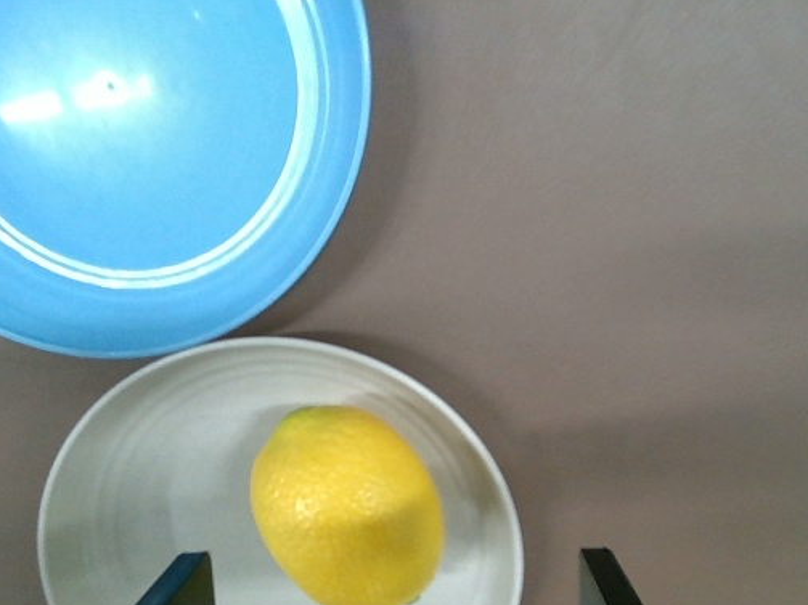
<question>To put the blue plate near (143, 121) at the image centre by sliding the object itself, should it move left or right?
A: right
B: left</question>
<answer>A: right</answer>
<question>In an upside-down mirrored copy of this picture, flipped only top to bottom, which half holds the part of the blue plate near (143, 121): right or left?
A: left
B: right</question>
<answer>A: left</answer>
